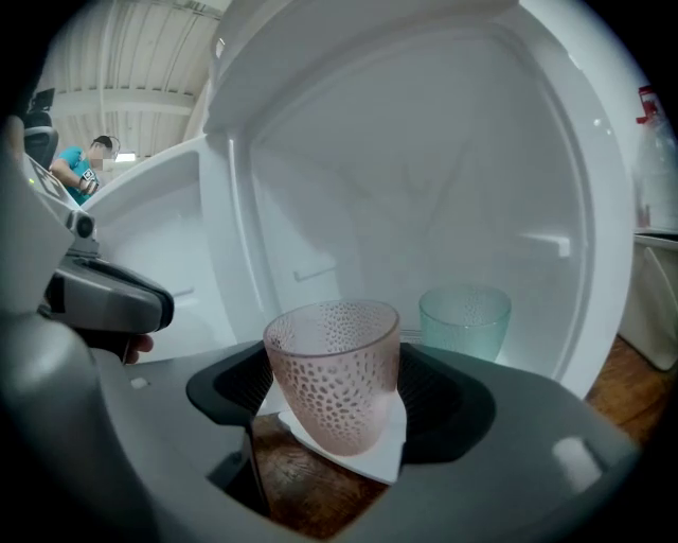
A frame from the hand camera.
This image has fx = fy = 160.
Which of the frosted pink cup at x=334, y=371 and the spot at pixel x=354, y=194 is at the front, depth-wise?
the frosted pink cup at x=334, y=371
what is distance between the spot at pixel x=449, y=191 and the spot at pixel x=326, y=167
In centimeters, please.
around 17.9 centimeters
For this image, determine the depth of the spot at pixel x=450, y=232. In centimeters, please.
around 18.8 centimeters
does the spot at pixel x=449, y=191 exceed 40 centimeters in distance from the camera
no
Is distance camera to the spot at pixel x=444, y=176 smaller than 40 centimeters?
yes
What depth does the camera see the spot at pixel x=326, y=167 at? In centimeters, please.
around 21.9 centimeters
